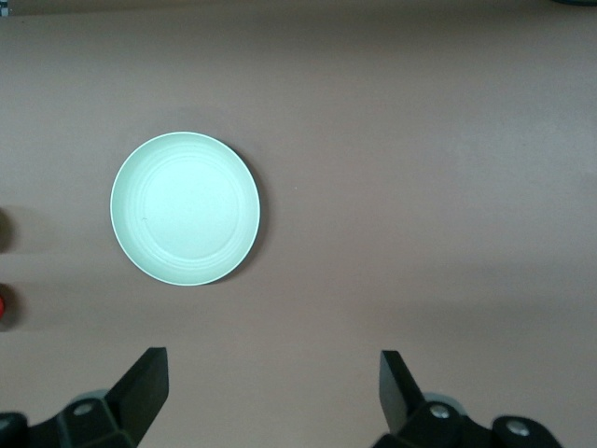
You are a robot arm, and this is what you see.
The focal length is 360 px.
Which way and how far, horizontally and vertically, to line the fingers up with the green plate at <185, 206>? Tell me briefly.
Move the gripper 162 mm left and 43 mm up.
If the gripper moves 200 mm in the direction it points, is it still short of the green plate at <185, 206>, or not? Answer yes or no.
yes
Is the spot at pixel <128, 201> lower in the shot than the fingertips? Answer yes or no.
No.
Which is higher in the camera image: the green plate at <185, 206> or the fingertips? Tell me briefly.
In the camera image, the green plate at <185, 206> appears higher than the fingertips.
